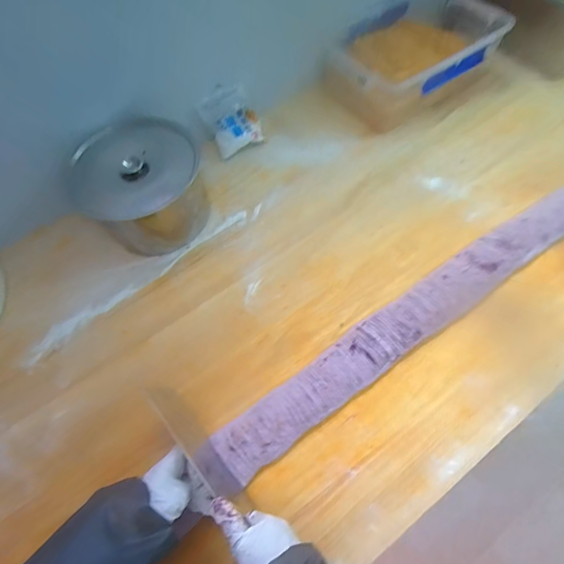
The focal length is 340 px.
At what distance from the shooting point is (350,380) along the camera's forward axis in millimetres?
505

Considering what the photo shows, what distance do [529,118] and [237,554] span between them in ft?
3.04

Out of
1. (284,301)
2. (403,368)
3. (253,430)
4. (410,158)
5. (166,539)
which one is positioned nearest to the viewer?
(166,539)

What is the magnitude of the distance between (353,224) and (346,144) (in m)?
0.21

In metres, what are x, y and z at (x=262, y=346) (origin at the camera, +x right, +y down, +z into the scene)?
(-0.031, 0.105, 0.558)

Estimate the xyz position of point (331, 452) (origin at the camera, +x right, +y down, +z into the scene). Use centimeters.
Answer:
(7.1, 24.2, 48.6)

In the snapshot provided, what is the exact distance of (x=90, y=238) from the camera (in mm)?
629

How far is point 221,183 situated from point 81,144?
0.26 meters

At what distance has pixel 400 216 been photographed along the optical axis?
0.64m

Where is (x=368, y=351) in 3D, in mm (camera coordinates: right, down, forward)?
(131, 105, 520)

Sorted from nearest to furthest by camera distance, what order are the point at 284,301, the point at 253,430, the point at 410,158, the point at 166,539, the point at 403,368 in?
the point at 166,539 < the point at 253,430 < the point at 403,368 < the point at 284,301 < the point at 410,158

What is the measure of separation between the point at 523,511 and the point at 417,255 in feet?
3.41

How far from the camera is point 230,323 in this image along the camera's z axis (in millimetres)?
579

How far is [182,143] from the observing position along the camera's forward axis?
23.50 inches

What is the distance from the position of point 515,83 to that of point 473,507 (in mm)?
1198

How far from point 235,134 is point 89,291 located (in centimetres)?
41.5

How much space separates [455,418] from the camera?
1.625 feet

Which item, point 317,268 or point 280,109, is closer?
point 317,268

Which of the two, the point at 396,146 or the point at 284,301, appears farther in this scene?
the point at 396,146

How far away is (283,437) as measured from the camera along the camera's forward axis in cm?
47.8

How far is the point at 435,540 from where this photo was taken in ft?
3.37

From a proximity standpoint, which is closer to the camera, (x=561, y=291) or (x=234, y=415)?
(x=234, y=415)

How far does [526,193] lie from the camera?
66.0cm
